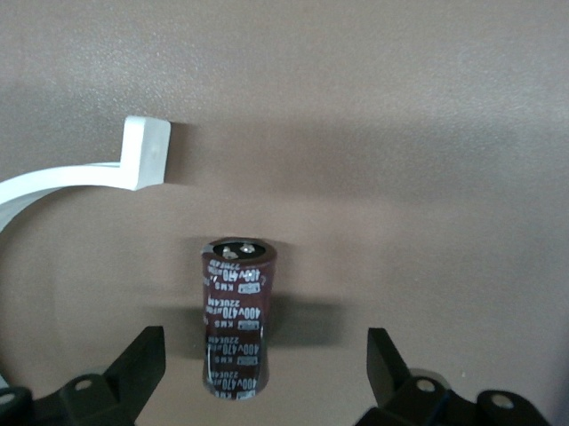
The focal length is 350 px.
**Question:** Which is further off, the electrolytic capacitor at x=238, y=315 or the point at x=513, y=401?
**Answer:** electrolytic capacitor at x=238, y=315

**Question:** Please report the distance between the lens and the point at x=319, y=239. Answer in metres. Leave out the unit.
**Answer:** 0.152

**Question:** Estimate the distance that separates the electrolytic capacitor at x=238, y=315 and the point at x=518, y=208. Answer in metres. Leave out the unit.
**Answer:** 0.129

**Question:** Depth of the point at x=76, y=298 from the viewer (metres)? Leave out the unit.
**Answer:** 0.158

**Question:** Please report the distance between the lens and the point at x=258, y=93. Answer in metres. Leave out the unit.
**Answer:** 0.135

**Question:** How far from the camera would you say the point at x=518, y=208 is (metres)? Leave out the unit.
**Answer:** 0.150

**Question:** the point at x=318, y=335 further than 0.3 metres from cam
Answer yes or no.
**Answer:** no

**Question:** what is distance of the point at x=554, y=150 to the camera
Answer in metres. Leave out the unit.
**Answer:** 0.144

